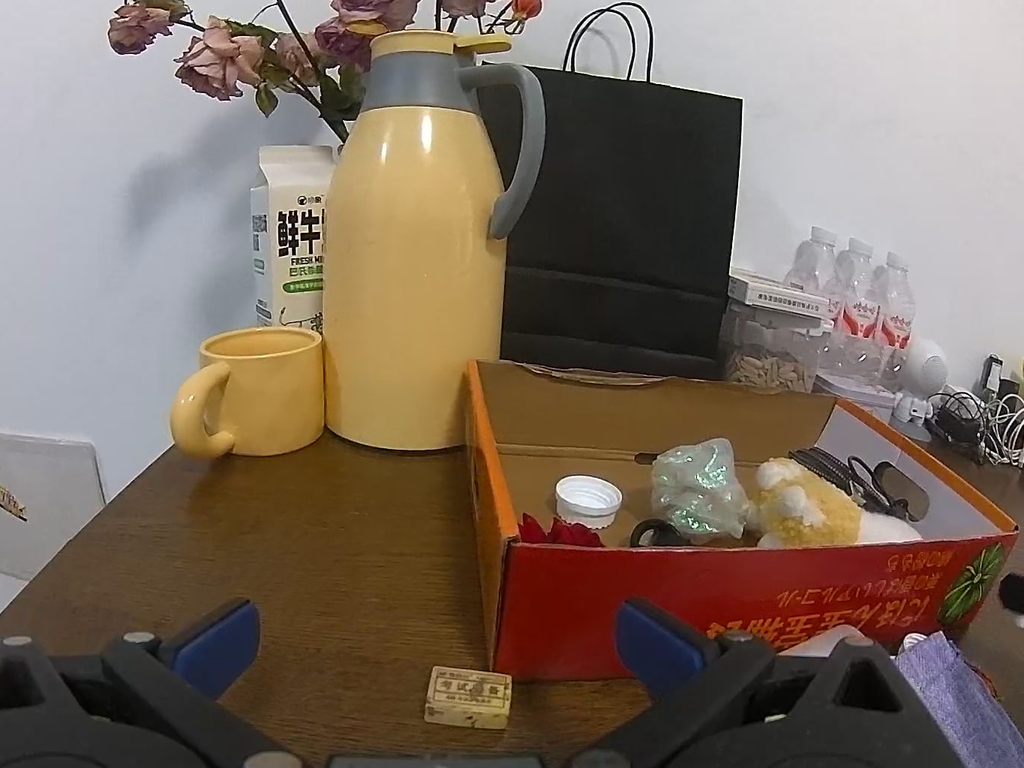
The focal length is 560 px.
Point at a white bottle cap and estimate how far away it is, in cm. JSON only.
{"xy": [590, 500], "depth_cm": 32.5}
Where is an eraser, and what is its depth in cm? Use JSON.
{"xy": [460, 697], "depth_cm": 19.6}
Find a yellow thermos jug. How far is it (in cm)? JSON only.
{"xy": [423, 215], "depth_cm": 34.3}
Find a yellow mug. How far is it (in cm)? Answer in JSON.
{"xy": [256, 392], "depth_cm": 37.6}
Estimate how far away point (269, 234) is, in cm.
42.7
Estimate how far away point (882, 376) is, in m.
0.53
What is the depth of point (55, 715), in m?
0.06
